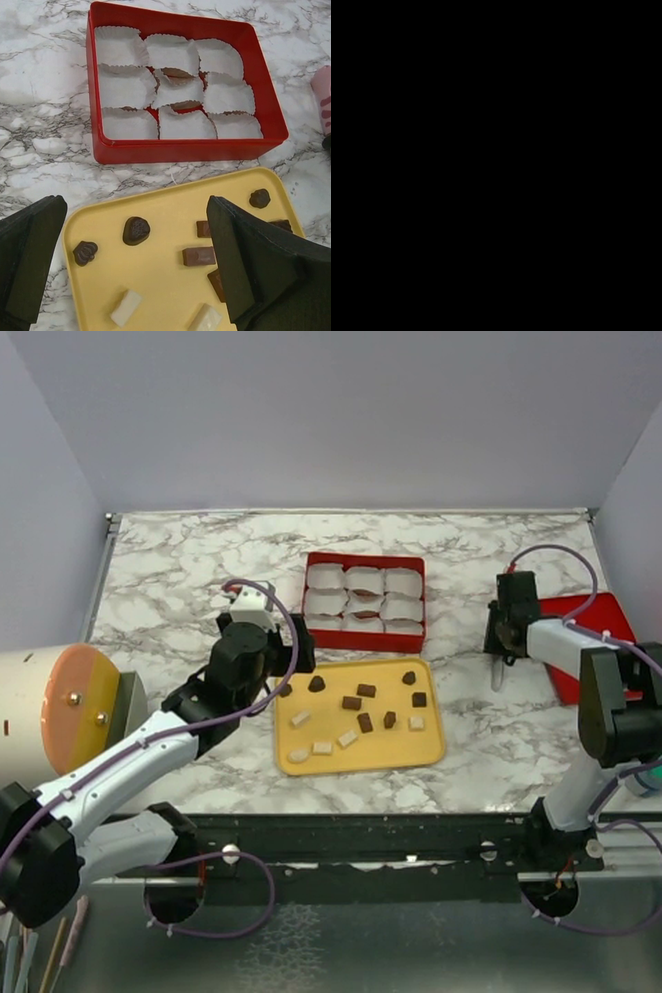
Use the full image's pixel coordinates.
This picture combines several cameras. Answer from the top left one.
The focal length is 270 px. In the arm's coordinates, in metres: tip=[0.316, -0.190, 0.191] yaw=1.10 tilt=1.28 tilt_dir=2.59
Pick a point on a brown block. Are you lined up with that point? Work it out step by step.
Brown block: pixel (199, 256)
Where the gripper would land if lowered straight down: (97, 242)
Gap right in the picture ≈ 0.116 m
Gap up in the picture ≈ -0.014 m
Picture right, in the arm's axes = (cos(yaw), sin(yaw)) = (cos(1.10), sin(1.10)) = (0.454, 0.891)
Picture up, in the arm's axes = (-sin(yaw), cos(yaw)) = (-0.891, 0.454)
Move = gap right × picture right + gap up × picture up = 0.116 × (0.454, 0.891) + (-0.014) × (-0.891, 0.454) = (0.065, 0.097) m
New position = tip + move = (0.316, -0.190) + (0.065, 0.097) = (0.381, -0.093) m
Length of the move = √(0.065² + 0.097²) = 0.117 m
Lined up (within 0.02 m)? 0.117 ≥ 0.02, so no
